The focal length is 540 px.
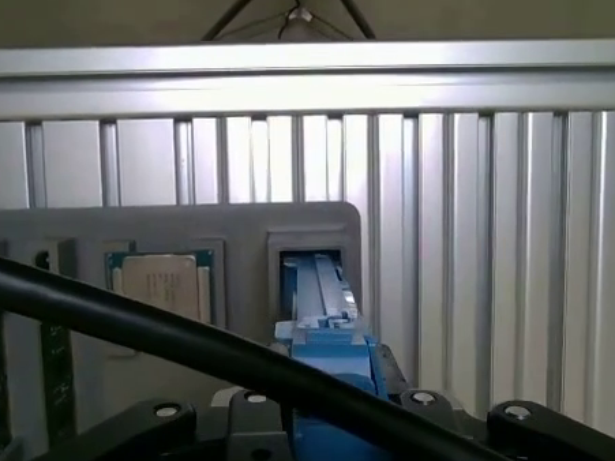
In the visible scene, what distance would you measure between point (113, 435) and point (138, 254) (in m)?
0.180

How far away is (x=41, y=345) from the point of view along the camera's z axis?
0.252 meters

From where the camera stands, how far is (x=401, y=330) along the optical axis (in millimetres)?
294

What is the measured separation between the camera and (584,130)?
29.1 centimetres

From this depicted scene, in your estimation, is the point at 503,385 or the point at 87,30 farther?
the point at 87,30

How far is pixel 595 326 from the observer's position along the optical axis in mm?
300

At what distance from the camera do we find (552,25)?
1133 millimetres

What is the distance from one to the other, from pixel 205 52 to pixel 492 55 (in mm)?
151

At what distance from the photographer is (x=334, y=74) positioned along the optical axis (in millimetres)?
282

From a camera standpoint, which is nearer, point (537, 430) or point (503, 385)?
point (537, 430)

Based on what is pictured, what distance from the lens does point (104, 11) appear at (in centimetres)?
106.9

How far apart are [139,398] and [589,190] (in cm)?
26.7

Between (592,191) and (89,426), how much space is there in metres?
0.299

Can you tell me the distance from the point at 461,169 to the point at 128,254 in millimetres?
178

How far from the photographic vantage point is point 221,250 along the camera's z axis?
26.9 centimetres

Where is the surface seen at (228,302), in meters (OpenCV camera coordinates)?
(-0.041, 0.037, 0.277)

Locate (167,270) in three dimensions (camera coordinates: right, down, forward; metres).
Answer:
(-0.069, 0.020, 0.263)

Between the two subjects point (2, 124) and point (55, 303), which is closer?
point (55, 303)

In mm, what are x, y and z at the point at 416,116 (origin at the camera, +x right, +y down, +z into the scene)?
(58, -61, 286)

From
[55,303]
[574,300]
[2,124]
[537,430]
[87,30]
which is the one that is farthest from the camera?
[87,30]

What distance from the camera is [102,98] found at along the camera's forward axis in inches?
10.82

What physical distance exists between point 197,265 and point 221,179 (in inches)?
1.90

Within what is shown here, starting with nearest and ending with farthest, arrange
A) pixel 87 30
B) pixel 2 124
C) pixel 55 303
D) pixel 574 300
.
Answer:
pixel 55 303, pixel 2 124, pixel 574 300, pixel 87 30
